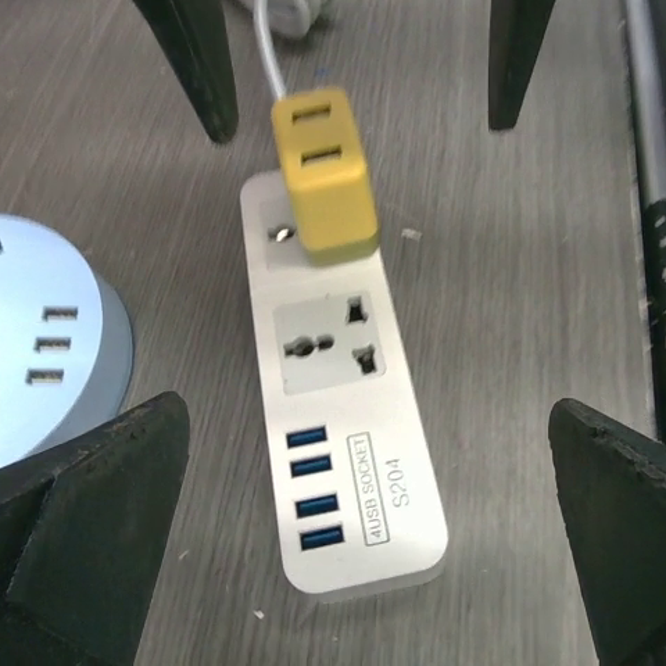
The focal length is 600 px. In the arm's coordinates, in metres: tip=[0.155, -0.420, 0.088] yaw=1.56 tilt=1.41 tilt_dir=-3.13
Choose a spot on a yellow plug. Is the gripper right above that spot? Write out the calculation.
Yellow plug: at (319, 144)
Where the gripper would land: (380, 460)
Offset right in the picture ≈ -0.015 m
Offset up in the picture ≈ 0.082 m
Picture right, in the arm's axes = (cos(yaw), sin(yaw)) = (cos(1.56), sin(1.56)) = (0.011, 1.000)
Picture up, in the arm's axes = (-sin(yaw), cos(yaw)) = (-1.000, 0.011)
Move = offset right * picture right + offset up * picture up = -0.015 * (0.011, 1.000) + 0.082 * (-1.000, 0.011) = (-0.082, -0.014) m
Target = tip + move = (0.155, -0.420) + (-0.082, -0.014) = (0.073, -0.434) m
Distance to move = sqrt((-0.082)^2 + (-0.014)^2) = 0.083 m
Lined up (within 0.02 m)? 0.083 >= 0.02, so no
